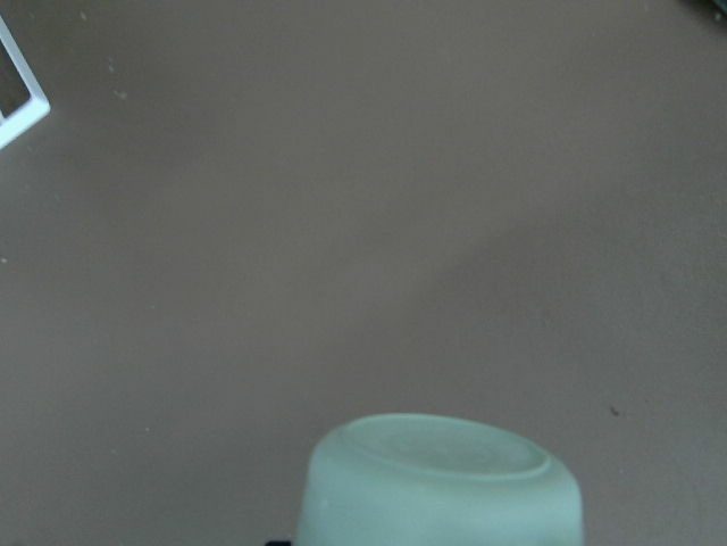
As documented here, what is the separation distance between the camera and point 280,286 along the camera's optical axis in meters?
0.315

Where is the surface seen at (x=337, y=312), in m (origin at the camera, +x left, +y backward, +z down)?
(0.016, -0.306, 0.024)

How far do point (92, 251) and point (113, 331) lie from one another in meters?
0.056

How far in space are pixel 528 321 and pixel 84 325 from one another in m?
0.271

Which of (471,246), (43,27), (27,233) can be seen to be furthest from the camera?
(43,27)

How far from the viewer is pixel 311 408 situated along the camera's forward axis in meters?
0.298

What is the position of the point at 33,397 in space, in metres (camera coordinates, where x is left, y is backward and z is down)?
(0.209, -0.330, 0.079)

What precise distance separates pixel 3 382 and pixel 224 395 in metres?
0.151

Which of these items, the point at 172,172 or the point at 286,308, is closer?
the point at 286,308

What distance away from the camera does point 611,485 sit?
0.868 ft

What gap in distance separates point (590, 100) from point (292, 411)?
0.247 meters

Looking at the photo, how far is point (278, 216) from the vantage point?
323mm

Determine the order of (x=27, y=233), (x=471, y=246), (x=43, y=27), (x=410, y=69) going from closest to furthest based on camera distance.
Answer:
(x=471, y=246), (x=410, y=69), (x=27, y=233), (x=43, y=27)

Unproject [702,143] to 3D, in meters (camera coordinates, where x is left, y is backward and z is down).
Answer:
(-0.185, -0.287, -0.070)

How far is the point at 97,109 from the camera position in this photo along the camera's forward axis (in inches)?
14.24

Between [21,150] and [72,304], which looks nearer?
[72,304]

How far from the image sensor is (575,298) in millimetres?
284

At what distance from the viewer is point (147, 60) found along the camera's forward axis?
36.2cm

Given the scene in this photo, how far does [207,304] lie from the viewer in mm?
321

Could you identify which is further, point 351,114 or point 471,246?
point 351,114

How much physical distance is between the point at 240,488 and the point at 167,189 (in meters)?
0.190

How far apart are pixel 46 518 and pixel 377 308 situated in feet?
0.774

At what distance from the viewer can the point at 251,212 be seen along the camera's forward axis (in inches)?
12.89
